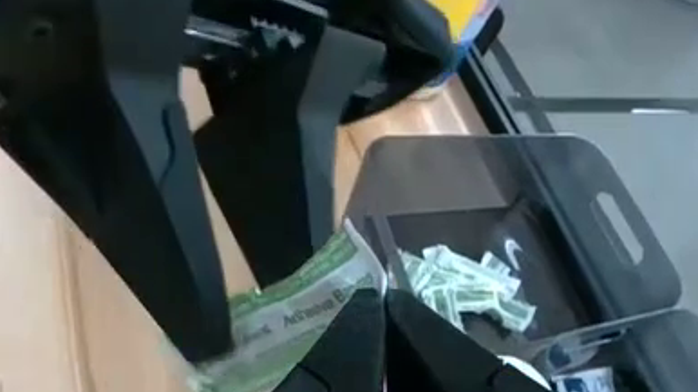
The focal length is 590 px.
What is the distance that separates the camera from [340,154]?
18.07 inches

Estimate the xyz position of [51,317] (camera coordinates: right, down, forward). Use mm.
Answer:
(-163, 66, 317)

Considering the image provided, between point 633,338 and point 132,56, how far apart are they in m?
0.382

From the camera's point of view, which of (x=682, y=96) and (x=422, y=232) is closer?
(x=422, y=232)

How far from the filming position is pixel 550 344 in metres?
0.329

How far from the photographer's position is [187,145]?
0.120m

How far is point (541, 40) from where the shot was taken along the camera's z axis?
2363 mm

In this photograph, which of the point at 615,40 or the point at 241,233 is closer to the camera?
the point at 241,233

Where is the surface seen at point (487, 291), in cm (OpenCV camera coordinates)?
(9.4, 6.5, 40.0)

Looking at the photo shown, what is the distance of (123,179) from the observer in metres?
0.116

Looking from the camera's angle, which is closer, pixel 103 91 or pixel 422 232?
pixel 103 91

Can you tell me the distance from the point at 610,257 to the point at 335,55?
33.5 centimetres

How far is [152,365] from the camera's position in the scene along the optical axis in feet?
1.050

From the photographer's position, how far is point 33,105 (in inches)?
4.98

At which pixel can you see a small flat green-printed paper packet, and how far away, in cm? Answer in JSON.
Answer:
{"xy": [290, 318], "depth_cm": 13.6}

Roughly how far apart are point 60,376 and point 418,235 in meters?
0.249

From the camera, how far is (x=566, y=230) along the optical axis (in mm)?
458

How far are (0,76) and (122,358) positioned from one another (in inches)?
9.31
